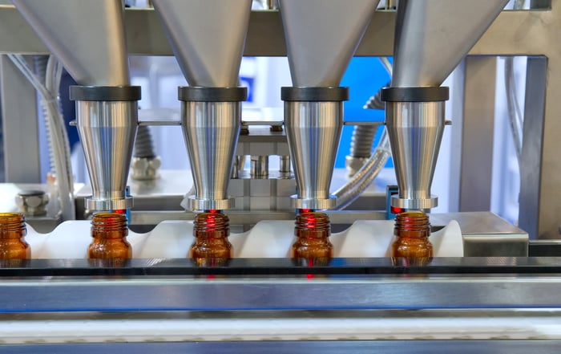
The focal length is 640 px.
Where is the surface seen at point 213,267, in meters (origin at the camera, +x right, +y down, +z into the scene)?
(-0.06, 0.08, 0.53)

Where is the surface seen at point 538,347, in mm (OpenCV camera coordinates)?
(208, 138, 517)

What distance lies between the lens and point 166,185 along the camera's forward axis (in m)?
1.18

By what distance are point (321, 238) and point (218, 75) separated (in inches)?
6.8

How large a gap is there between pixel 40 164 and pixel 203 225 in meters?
0.74

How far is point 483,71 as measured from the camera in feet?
3.45

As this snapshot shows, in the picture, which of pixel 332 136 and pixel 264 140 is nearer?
pixel 332 136

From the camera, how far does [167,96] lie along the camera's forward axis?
332 cm

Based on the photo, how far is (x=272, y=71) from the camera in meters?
3.47

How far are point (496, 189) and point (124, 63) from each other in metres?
2.37

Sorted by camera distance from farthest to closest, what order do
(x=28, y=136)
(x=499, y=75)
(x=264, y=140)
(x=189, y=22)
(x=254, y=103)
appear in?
(x=254, y=103), (x=499, y=75), (x=28, y=136), (x=264, y=140), (x=189, y=22)

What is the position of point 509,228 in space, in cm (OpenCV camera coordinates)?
(25, 6, 70)

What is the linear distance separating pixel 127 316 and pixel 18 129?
750 millimetres

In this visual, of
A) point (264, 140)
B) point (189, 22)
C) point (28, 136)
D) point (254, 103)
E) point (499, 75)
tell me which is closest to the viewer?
point (189, 22)

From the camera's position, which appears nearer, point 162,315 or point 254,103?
point 162,315

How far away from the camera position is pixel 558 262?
0.56 meters

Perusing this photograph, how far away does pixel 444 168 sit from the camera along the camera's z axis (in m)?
2.57

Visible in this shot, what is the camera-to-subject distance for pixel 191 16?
50 centimetres

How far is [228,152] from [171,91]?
2.86 m

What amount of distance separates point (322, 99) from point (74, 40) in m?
0.21

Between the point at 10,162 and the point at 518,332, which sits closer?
the point at 518,332

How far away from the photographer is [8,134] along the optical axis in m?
1.17

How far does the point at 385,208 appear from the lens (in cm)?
117
